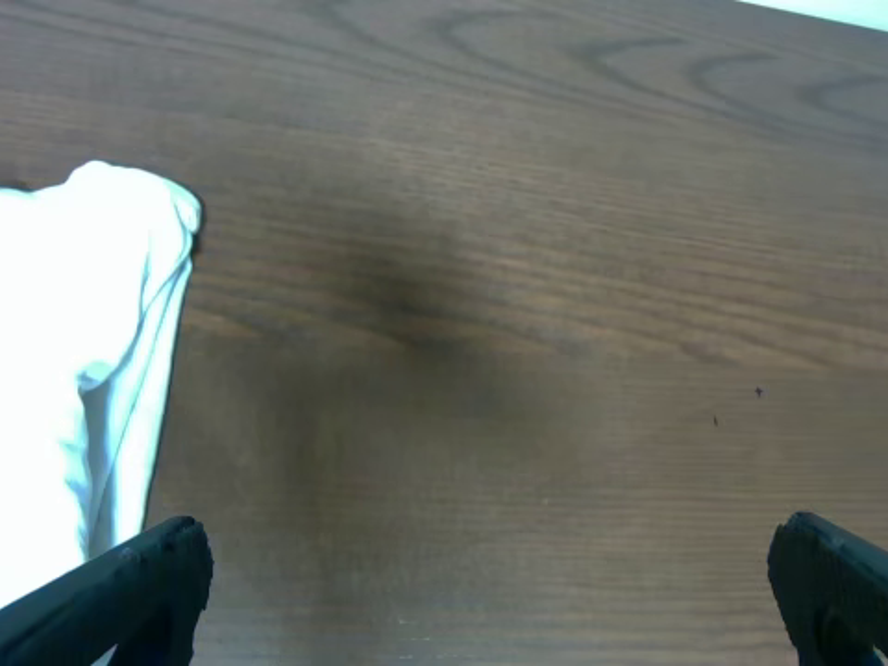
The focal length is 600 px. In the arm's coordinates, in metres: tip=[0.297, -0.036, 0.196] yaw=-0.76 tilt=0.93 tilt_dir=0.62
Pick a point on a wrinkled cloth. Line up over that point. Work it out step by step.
Wrinkled cloth: pixel (41, 274)
Going straight down, the gripper lands at: (382, 594)
Error right in the picture: about -0.164 m
Error up in the picture: about 0.127 m
Picture right, in the arm's axes = (cos(yaw), sin(yaw)) = (cos(-0.76), sin(-0.76)) = (0.725, -0.689)
Picture up, in the arm's axes = (-sin(yaw), cos(yaw)) = (0.689, 0.725)
Move = error right * picture right + error up * picture up = -0.164 * (0.725, -0.689) + 0.127 * (0.689, 0.725) = (-0.031, 0.205) m
Target = tip + move = (0.297, -0.036) + (-0.031, 0.205) = (0.266, 0.169) m
Distance to move = sqrt((-0.031)^2 + 0.205^2) = 0.207 m
Lined up to begin with (within 0.02 m)? 0.207 >= 0.02, so no
